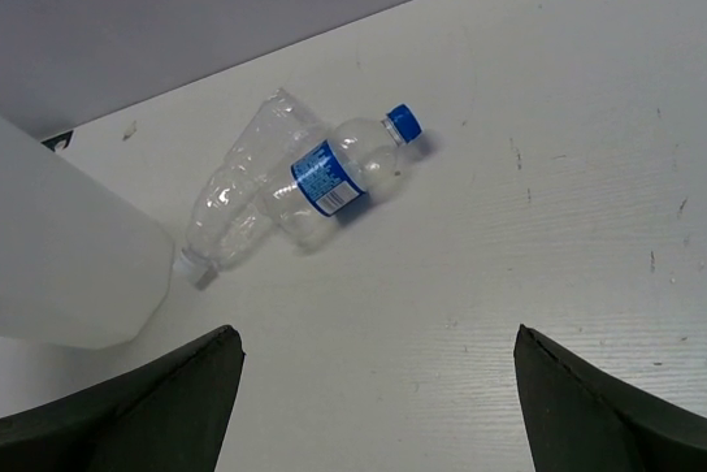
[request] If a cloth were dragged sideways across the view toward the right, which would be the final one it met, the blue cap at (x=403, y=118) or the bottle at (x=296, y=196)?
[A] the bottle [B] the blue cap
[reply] B
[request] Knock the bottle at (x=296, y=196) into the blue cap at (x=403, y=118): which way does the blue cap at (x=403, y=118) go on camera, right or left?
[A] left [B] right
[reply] B
